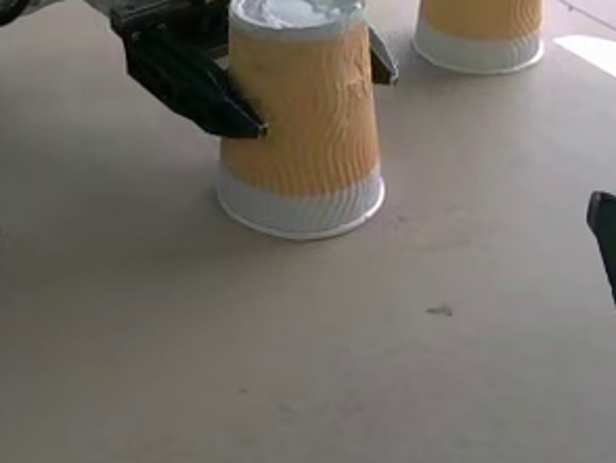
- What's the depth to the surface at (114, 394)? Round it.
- It's 27 cm away.
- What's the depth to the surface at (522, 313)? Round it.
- It's 30 cm away.
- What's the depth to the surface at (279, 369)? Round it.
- It's 28 cm away.
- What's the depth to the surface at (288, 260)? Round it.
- It's 32 cm away.
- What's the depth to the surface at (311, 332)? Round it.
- It's 29 cm away.
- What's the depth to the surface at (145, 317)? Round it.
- It's 30 cm away.
